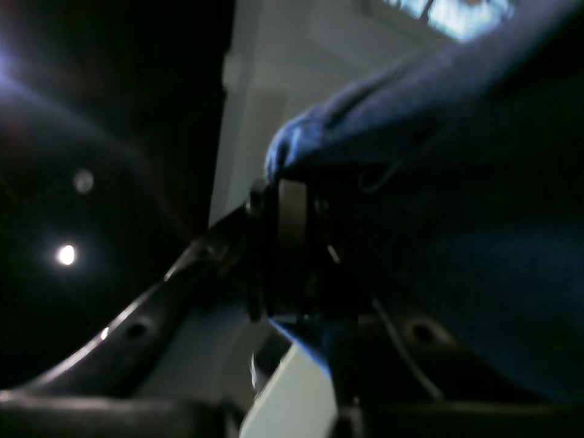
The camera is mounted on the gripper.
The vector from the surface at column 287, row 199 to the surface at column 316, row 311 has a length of 1.4 inches.
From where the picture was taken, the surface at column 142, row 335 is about 2.4 inches away.
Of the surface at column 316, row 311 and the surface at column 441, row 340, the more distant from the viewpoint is the surface at column 316, row 311.
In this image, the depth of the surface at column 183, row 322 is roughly 2.5 inches.
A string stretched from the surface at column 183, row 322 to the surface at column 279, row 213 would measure 1.8 inches.
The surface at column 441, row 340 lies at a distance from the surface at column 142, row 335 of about 2.2 inches.
